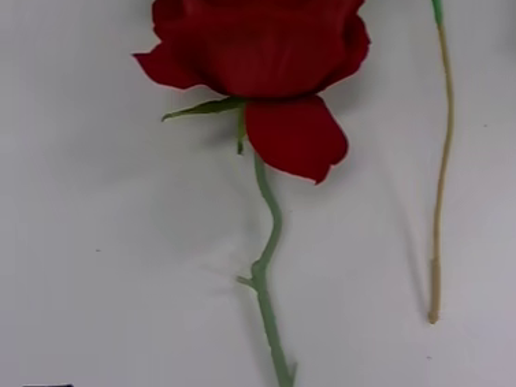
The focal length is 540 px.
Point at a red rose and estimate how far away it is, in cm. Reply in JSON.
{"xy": [274, 21], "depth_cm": 16.7}
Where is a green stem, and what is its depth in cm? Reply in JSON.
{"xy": [285, 376], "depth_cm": 25.8}
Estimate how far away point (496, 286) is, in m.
0.293
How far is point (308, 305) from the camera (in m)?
0.259
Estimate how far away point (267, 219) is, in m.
0.247
